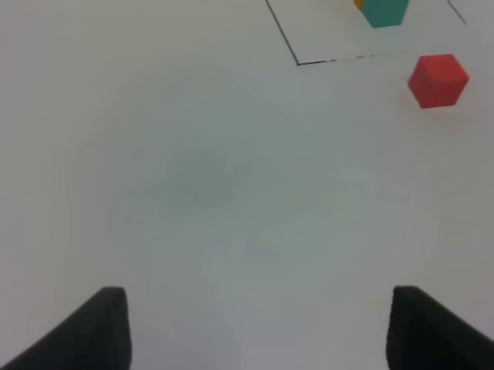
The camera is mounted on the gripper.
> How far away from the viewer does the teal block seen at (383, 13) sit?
Somewhere near 56 centimeters.
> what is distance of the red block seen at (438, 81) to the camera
The camera is 47 centimeters from the red block seen at (438, 81).
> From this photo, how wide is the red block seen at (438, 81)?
Something like 6 centimeters.
